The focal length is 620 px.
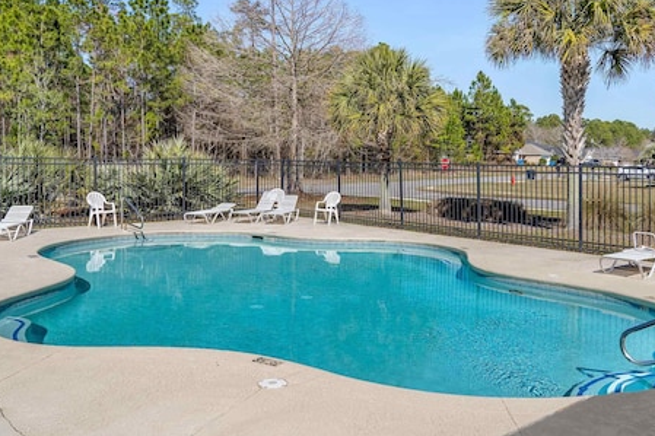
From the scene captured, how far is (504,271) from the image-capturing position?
901 centimetres

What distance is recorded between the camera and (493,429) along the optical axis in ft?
12.2

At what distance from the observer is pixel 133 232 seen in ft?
44.3

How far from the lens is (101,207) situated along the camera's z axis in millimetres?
14581

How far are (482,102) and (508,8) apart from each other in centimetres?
5545

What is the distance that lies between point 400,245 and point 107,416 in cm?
899

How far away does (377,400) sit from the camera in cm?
426

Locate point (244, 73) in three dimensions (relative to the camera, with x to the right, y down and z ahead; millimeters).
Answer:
(-3278, -5706, 24401)

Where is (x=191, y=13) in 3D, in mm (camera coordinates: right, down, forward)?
(-8850, -13338, 40261)

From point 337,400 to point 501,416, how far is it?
1.07 m

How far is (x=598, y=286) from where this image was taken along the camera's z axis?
25.5 ft

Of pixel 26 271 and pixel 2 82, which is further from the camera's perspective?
pixel 2 82

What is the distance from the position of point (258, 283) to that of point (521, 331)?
433cm

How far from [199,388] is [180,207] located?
41.0 ft

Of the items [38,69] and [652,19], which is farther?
[38,69]

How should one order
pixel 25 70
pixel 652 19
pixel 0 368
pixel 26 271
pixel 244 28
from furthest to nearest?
1. pixel 25 70
2. pixel 244 28
3. pixel 652 19
4. pixel 26 271
5. pixel 0 368

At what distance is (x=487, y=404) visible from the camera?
417 centimetres

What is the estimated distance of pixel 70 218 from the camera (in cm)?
1530

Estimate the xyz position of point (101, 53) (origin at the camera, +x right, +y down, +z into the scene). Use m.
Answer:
(-11.42, -8.34, 31.41)

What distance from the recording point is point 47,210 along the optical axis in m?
15.3

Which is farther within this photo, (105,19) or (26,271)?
(105,19)

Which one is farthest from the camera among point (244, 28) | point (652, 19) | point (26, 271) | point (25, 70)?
point (25, 70)

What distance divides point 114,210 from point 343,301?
25.6 feet
